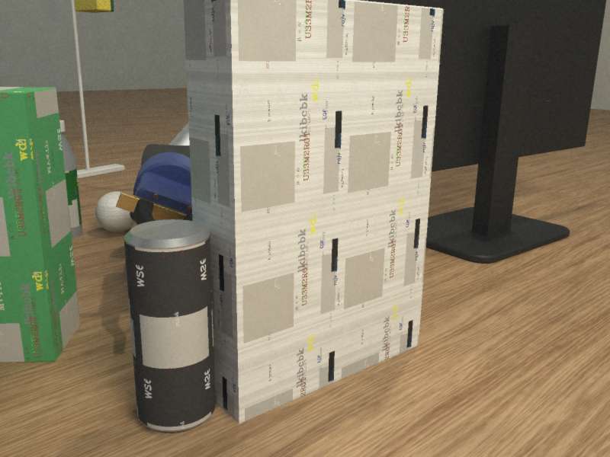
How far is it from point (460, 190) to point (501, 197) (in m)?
0.327

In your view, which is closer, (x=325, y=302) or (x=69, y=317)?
(x=325, y=302)

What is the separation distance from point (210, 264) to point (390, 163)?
15.3 centimetres

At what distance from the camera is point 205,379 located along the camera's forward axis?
0.388 meters

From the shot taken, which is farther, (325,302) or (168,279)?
(325,302)

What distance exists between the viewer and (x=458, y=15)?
69.6cm

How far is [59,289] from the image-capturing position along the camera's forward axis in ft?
1.597

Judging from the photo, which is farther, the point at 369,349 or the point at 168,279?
the point at 369,349

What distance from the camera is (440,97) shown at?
0.709 metres

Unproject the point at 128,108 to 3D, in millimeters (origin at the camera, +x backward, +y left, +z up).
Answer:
(-2697, 808, 550)

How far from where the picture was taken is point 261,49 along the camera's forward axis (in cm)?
34.2

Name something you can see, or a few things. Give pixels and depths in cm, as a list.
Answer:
- box (310, 186): 39.0 cm
- can (171, 323): 36.2 cm

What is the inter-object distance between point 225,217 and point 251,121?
0.203ft

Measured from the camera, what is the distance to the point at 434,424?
402 mm

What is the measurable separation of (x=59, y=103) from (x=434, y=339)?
2798 mm

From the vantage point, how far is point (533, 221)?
34.36 inches

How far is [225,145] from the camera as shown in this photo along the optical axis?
13.87 inches

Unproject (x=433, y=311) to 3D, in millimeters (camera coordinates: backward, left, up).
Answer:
(-580, -127, -82)
